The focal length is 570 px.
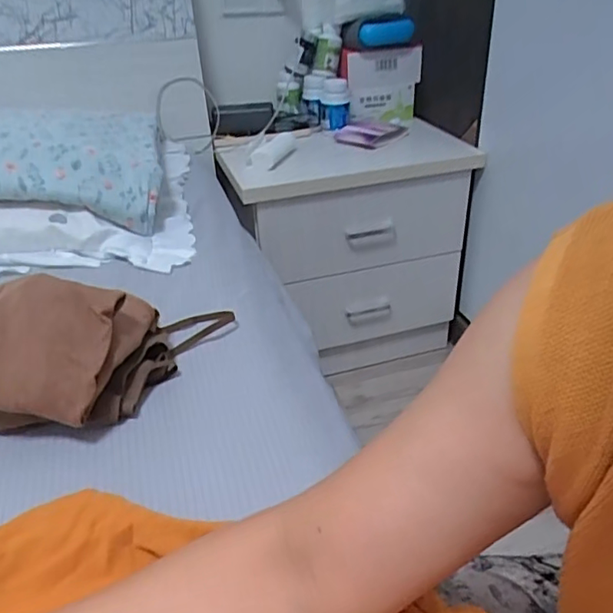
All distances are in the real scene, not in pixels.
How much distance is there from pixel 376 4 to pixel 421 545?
1.134m

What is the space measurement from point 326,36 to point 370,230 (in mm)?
449

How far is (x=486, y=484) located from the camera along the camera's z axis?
275 mm

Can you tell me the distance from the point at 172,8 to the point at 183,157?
0.263 metres

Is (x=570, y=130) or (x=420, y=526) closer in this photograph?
(x=420, y=526)

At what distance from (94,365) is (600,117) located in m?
1.088

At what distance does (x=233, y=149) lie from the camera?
1144 mm

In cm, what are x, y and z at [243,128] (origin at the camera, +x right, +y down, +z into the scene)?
(-13.5, -38.4, 122.3)

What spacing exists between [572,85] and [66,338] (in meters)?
1.037

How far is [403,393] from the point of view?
1.242 metres

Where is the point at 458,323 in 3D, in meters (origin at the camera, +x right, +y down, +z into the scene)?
(0.356, 0.041, 1.326)

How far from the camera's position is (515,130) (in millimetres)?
1085

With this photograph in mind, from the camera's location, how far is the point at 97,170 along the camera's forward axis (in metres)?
0.778

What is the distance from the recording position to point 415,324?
1282 millimetres

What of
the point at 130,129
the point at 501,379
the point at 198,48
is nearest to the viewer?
the point at 501,379

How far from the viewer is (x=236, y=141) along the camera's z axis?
1169mm

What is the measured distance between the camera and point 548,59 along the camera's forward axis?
1.042 m

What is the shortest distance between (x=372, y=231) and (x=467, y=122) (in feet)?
1.958

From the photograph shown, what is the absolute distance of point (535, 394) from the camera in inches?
9.66

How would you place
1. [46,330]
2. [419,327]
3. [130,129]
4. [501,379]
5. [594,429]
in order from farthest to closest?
[419,327] → [130,129] → [46,330] → [501,379] → [594,429]

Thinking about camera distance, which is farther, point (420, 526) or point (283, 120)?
point (283, 120)

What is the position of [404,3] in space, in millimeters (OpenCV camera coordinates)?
(203, -627, 1170)

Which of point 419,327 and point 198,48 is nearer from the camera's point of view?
point 198,48
